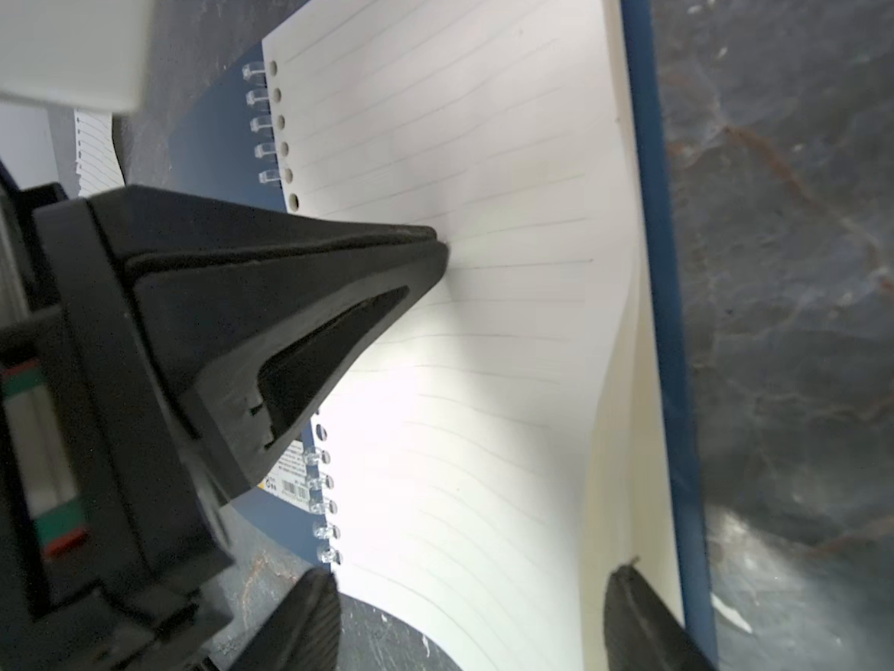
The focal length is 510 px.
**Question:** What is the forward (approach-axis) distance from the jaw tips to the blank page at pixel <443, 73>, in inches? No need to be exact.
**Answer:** Approx. 4 in

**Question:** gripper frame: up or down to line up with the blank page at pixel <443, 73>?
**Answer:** Up

